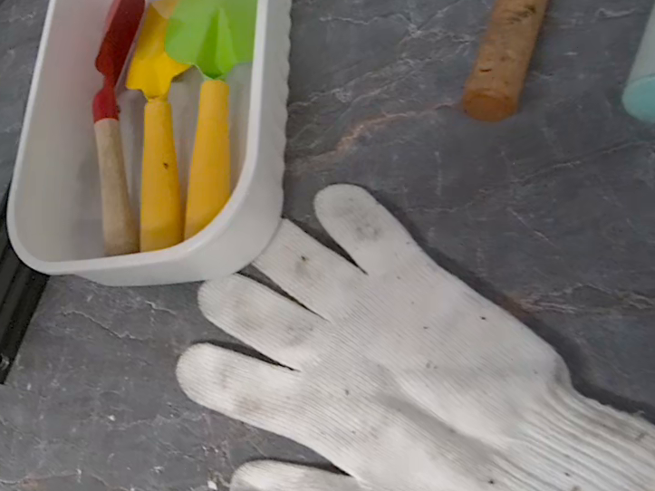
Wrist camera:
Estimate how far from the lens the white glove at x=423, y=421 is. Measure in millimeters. Roughly 290 mm from the viewpoint.
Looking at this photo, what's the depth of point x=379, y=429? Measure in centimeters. About 29.1 cm from the camera.
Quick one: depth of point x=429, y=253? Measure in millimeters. Approximately 327 mm.
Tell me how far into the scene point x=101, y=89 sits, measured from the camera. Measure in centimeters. 38.2 cm, roughly.
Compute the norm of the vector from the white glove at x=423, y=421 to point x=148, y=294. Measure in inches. Approximately 6.6 in.
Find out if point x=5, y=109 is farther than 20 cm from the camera Yes.
